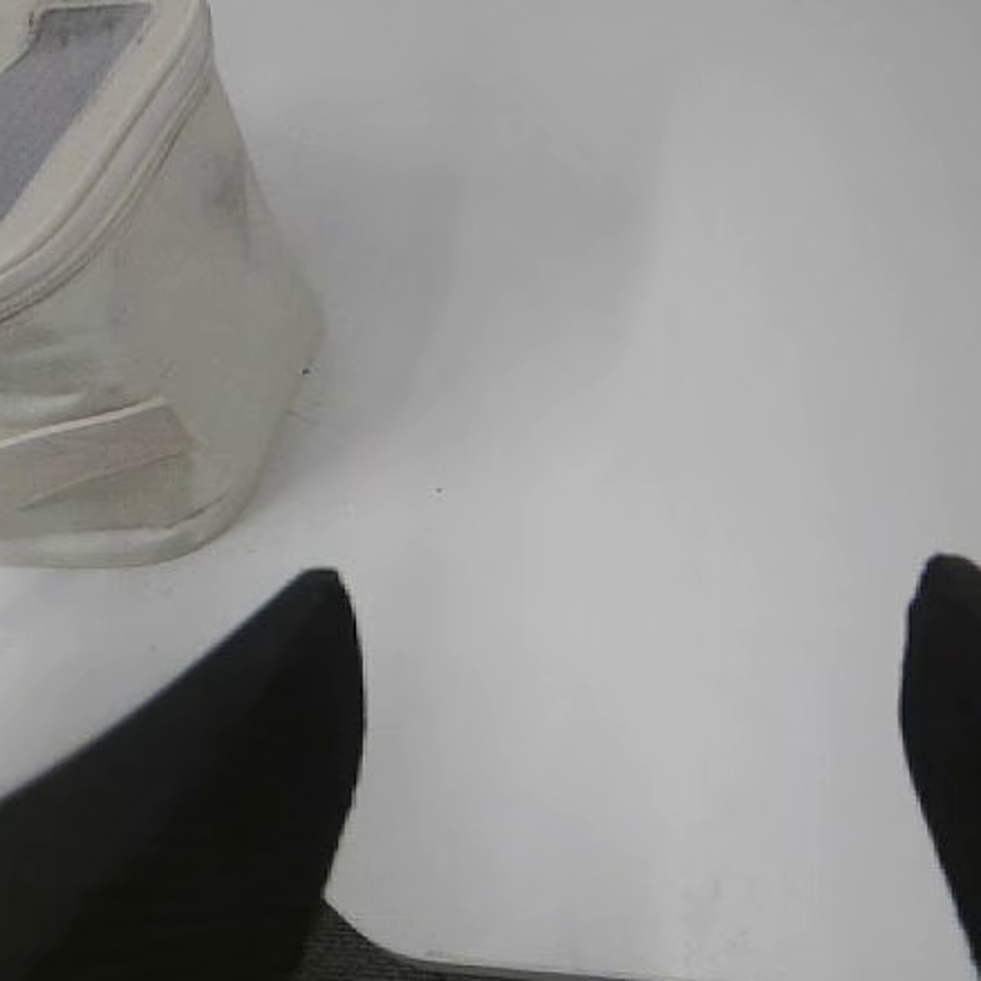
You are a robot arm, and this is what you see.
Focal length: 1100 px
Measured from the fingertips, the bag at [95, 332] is 24 cm away.
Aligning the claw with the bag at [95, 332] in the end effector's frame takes 14 cm to the left and 3 cm down.
